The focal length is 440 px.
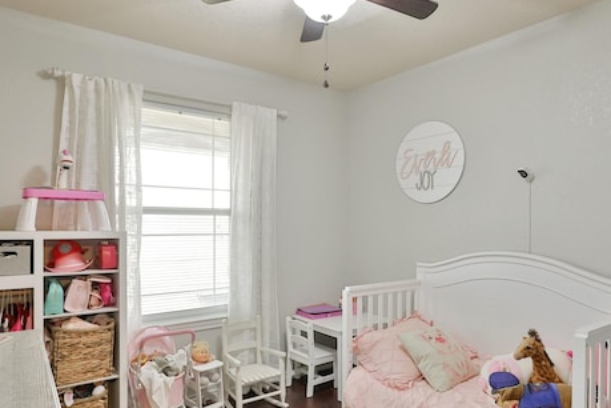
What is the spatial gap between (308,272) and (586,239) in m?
2.06

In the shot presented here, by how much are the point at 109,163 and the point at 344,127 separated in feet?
6.85

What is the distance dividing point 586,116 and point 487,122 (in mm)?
600

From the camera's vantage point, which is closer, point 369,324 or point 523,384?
point 523,384

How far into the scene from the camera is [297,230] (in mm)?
3697

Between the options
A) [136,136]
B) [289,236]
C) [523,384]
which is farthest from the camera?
[289,236]

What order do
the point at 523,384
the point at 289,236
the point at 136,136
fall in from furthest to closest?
the point at 289,236 → the point at 136,136 → the point at 523,384

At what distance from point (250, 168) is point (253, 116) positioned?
400 mm

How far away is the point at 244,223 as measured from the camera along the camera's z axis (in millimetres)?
3309

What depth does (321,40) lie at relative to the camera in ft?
9.59

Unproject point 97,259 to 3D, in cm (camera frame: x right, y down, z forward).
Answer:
(-121, 32, 254)

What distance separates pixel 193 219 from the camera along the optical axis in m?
3.18

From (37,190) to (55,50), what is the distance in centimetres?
90

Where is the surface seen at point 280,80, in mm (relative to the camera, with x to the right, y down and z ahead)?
(-208, -1005, 3640)

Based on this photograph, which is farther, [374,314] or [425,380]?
[374,314]

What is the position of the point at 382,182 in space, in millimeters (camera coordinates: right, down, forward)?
(645, -180, 3684)

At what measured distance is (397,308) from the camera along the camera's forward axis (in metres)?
3.13

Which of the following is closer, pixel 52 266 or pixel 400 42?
pixel 52 266

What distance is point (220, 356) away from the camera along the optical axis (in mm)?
3234

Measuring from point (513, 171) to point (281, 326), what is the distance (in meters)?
2.08

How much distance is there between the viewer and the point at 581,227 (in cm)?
247

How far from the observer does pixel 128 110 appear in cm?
285

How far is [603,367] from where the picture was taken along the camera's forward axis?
6.26ft
